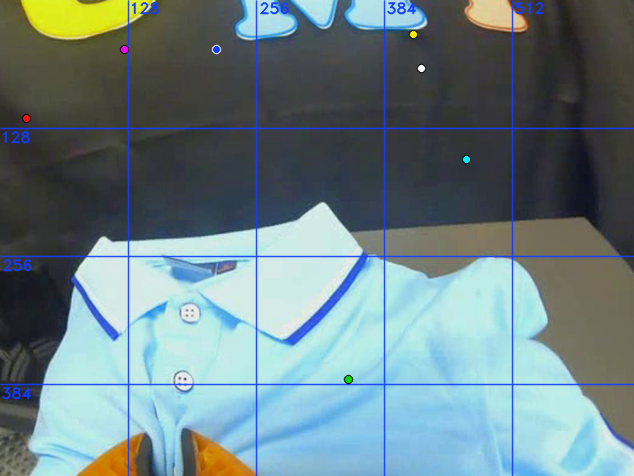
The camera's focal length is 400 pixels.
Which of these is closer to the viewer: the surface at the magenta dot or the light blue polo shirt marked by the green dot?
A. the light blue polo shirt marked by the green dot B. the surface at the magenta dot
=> A
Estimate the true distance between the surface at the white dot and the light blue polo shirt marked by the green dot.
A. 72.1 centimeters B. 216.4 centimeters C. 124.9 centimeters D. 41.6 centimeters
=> A
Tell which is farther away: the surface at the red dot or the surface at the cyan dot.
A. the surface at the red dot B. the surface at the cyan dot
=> B
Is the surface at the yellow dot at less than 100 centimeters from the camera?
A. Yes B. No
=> A
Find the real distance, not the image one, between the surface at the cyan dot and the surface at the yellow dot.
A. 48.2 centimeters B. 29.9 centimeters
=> B
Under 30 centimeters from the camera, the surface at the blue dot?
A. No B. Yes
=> A
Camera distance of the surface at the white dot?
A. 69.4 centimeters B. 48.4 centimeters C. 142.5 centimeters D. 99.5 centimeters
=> A
